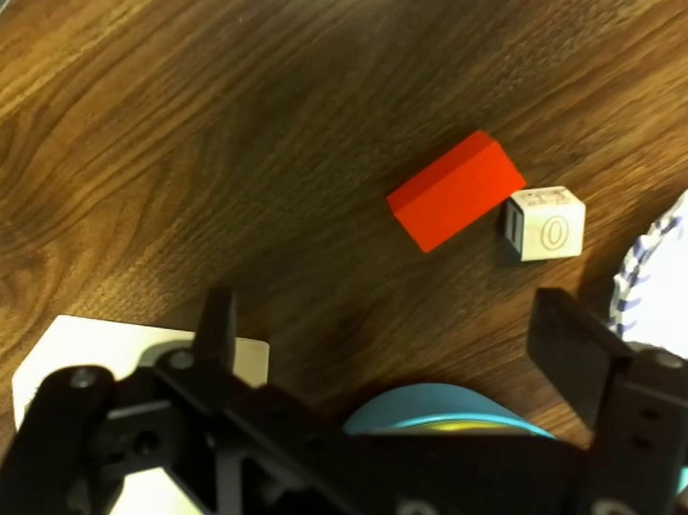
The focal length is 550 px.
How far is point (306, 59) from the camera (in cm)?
27.7
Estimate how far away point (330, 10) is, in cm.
26.7
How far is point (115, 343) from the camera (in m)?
0.326
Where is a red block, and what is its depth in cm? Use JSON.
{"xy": [471, 179], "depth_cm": 27.1}
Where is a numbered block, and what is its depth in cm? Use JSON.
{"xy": [545, 210], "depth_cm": 27.8}
